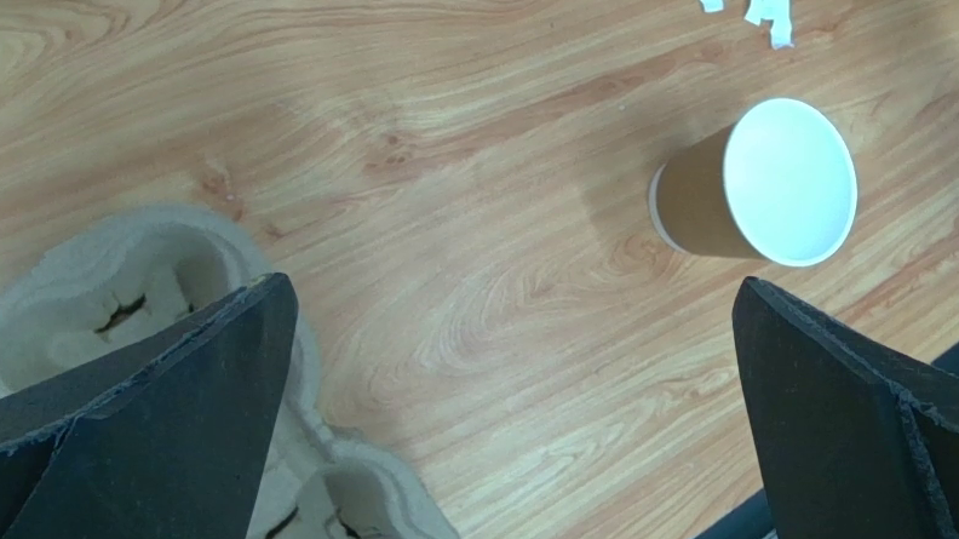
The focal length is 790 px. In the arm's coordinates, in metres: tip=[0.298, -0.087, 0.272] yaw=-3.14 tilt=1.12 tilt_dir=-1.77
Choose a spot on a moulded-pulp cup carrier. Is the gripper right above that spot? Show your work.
Moulded-pulp cup carrier: at (131, 286)
Spot straight below the gripper: (310, 336)
Gap right in the image: about -0.079 m
Gap up in the image: about 0.015 m
Image right, in the arm's axes = (cos(yaw), sin(yaw)) = (cos(-3.14), sin(-3.14)) = (-1.000, -0.002)
Image up, in the arm's axes = (-sin(yaw), cos(yaw)) = (0.002, -1.000)
Move = gap right * image right + gap up * image up = -0.079 * (-1.000, -0.002) + 0.015 * (0.002, -1.000) = (0.079, -0.015) m
New position = tip + move = (0.298, -0.087) + (0.079, -0.015) = (0.377, -0.102) m
Distance to move = sqrt(0.079^2 + (-0.015)^2) = 0.080 m
Lined up (within 0.02 m)? 0.080 >= 0.02, so no
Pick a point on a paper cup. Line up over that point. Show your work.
Paper cup: at (758, 189)
Spot straight below the gripper: (310, 336)
Gap right in the image: about 0.209 m
Gap up in the image: about 0.078 m
Image right, in the arm's axes = (cos(yaw), sin(yaw)) = (cos(-3.14), sin(-3.14)) = (-1.000, -0.002)
Image up, in the arm's axes = (-sin(yaw), cos(yaw)) = (0.002, -1.000)
Move = gap right * image right + gap up * image up = 0.209 * (-1.000, -0.002) + 0.078 * (0.002, -1.000) = (-0.209, -0.078) m
New position = tip + move = (0.298, -0.087) + (-0.209, -0.078) = (0.089, -0.165) m
Distance to move = sqrt((-0.209)^2 + (-0.078)^2) = 0.223 m
Lined up before moving (within 0.02 m)? 0.223 >= 0.02, so no
